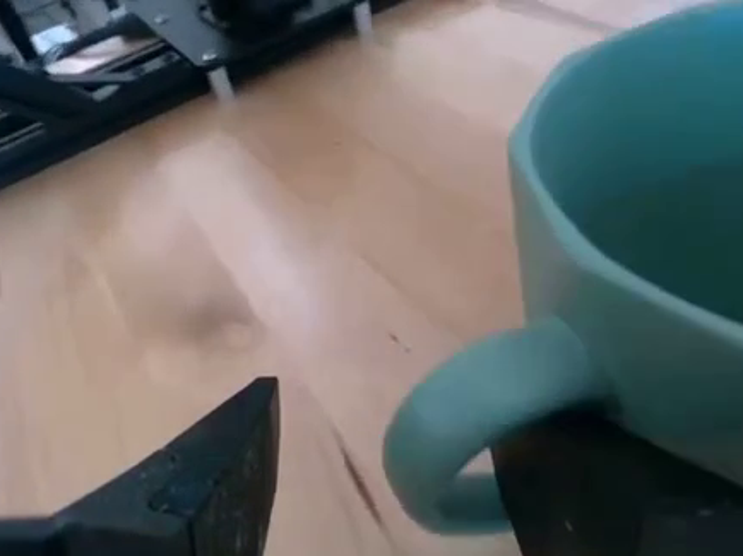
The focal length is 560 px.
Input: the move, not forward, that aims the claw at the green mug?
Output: right 0.065 m and up 0.048 m
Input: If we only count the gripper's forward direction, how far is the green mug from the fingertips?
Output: approx. 0.024 m
